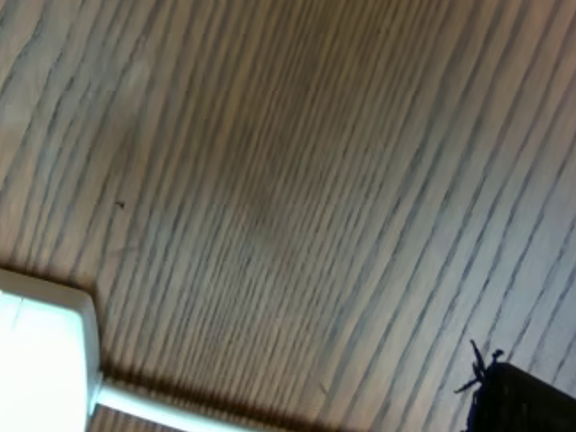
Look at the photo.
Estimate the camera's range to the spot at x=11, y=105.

18.4 cm.

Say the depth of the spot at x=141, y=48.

18.6 cm.

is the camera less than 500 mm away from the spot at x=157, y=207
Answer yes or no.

Yes.

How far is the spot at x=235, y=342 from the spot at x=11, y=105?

11.8 cm.

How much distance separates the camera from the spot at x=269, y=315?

21.9 cm.

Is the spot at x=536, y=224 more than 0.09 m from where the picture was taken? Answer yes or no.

Yes.

